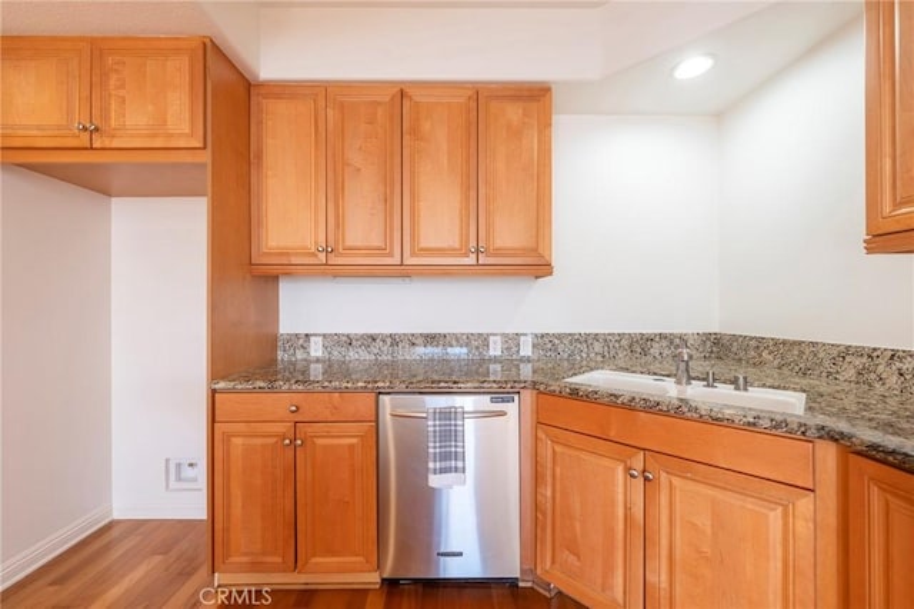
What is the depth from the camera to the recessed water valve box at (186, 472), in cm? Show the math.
Edge pixels: (165, 474), (202, 474)
True size parallel to the image plane ~ 20.9 cm
Size in the image = 202 - 165 = 37 px
Focal length ~ 430 px
Depth = focal length * true size / size in the image = 430 * 20.9 / 37 = 242.9 cm
